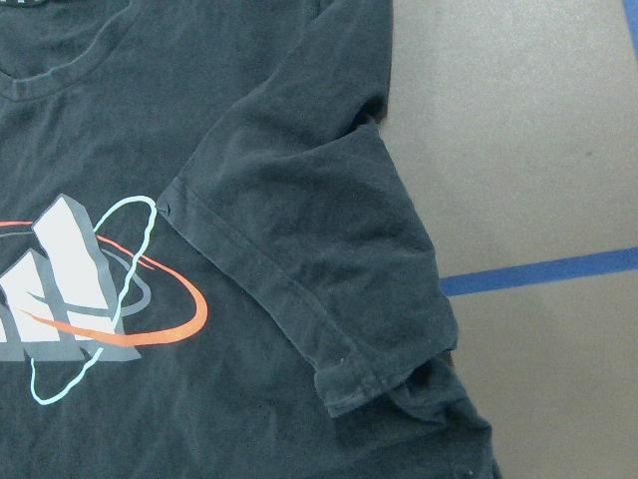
> Which lies at the greater depth: the point at [157, 95] or the point at [330, 97]?
point at [157, 95]
> Distance of the point at [553, 284] from camera < 40 centimeters?
Yes.
> How far would I have to move to get from the point at [157, 95] to the point at [330, 97] in a straight line? I need it in cm. Just the number.
12.6
> depth from camera for the point at [151, 125]
I need it in cm. Just the number.
30.1
> Checking: how far is the point at [112, 167] from my camera right now? I need it in cm. Just the number.
30.8
> What's the as-the-crow-flies distance from the point at [532, 402] to the point at [151, 125]? I need it in cm. Just the number.
27.3
> What's the camera's distance to the point at [199, 387]? I need it in cm. Just the number.
27.1
